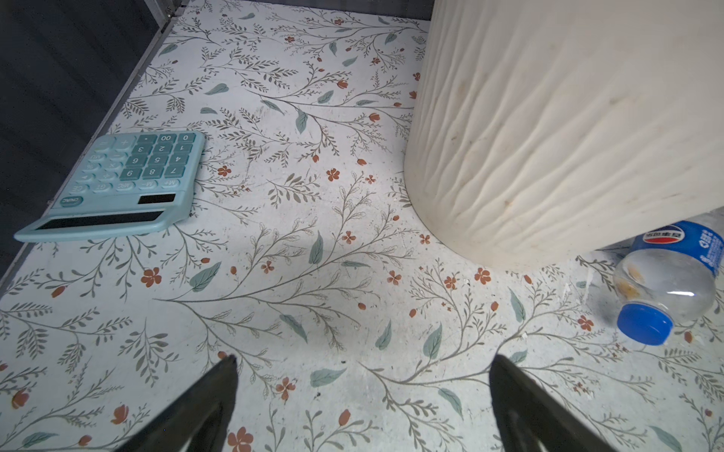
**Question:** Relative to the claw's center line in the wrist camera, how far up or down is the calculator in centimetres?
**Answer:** Moving 0.1 centimetres up aligns it.

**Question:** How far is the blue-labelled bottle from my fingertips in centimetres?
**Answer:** Close to 29.8 centimetres.

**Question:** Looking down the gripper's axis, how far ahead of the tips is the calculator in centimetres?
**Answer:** Something like 18.3 centimetres.

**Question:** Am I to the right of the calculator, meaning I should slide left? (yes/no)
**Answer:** yes

